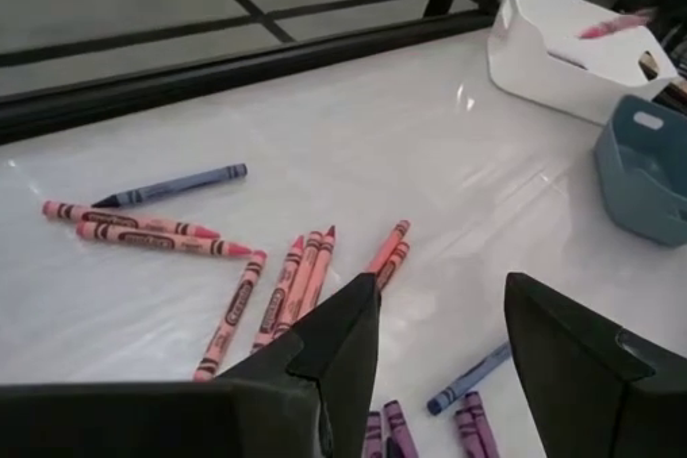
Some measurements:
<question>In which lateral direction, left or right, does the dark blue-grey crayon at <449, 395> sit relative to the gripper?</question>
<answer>right</answer>
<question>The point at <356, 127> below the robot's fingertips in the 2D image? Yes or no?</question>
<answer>no</answer>
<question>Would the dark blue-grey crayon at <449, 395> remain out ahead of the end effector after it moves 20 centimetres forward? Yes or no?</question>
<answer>no</answer>
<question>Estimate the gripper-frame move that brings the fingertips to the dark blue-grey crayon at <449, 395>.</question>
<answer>1.6 centimetres right, 11.7 centimetres down and 9.5 centimetres forward</answer>
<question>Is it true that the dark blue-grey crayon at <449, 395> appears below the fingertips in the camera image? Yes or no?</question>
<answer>yes</answer>
